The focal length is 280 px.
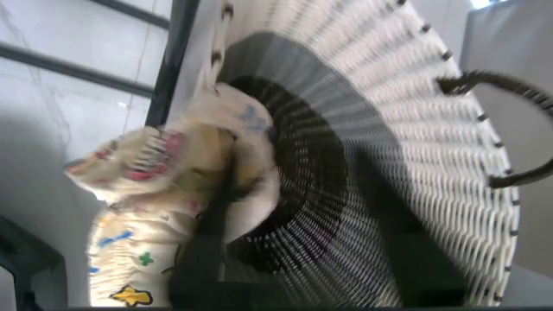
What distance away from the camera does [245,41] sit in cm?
34.7

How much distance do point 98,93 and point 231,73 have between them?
29.0 cm

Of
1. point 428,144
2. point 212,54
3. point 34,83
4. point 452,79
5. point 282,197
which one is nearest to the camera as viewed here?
point 212,54

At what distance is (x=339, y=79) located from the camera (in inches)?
15.34

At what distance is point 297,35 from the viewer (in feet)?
1.124

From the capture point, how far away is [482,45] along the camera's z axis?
2.886 ft

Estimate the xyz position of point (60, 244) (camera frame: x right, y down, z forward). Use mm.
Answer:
(-423, 174, 544)

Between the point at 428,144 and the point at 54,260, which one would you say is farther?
the point at 54,260

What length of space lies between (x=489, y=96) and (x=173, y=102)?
915 mm

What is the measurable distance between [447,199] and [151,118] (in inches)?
21.03

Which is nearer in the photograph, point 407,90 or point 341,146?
point 407,90

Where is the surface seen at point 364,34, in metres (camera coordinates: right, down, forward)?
(0.094, -0.128, 0.292)

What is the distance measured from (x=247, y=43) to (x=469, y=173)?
0.317 m

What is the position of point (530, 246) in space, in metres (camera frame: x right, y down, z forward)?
(0.653, 0.229, 0.700)

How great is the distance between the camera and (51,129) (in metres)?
0.511

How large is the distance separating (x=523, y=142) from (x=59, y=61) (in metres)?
1.112

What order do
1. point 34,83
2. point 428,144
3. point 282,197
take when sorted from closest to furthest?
1. point 428,144
2. point 34,83
3. point 282,197

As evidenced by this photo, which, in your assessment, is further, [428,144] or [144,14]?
[144,14]

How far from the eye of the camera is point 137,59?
55.2 centimetres

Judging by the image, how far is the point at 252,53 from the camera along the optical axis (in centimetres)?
39.8

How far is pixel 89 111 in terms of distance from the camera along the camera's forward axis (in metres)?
0.530

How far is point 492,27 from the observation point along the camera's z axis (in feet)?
2.839

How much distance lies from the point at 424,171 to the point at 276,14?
0.289 metres
